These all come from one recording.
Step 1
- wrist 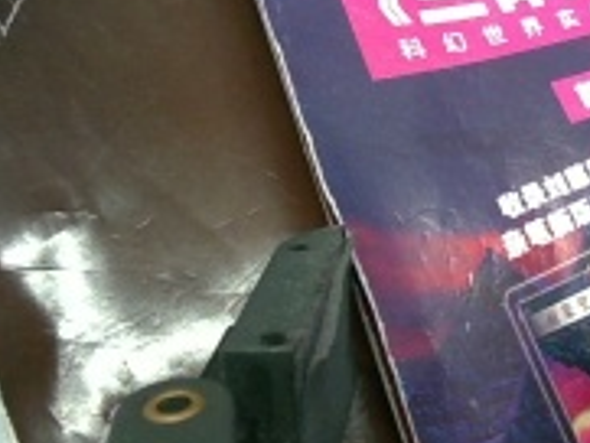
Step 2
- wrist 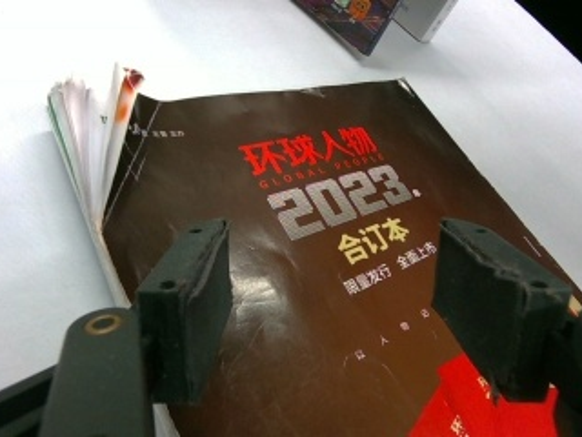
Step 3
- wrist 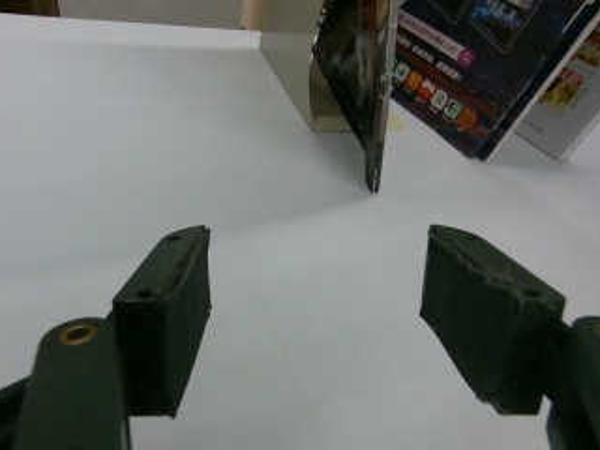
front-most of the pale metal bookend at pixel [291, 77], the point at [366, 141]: point at [366, 141]
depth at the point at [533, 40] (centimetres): 27
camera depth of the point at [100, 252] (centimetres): 19
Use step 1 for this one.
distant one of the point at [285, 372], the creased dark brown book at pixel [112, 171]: creased dark brown book at pixel [112, 171]
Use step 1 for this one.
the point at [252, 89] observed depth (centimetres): 13
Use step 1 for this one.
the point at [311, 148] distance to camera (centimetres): 13
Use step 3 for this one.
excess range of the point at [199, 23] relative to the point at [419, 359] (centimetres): 180
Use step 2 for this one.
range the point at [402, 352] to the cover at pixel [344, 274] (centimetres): 4
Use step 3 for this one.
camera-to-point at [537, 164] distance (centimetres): 34
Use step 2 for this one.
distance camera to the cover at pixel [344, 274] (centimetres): 16
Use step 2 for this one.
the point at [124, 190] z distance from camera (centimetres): 14
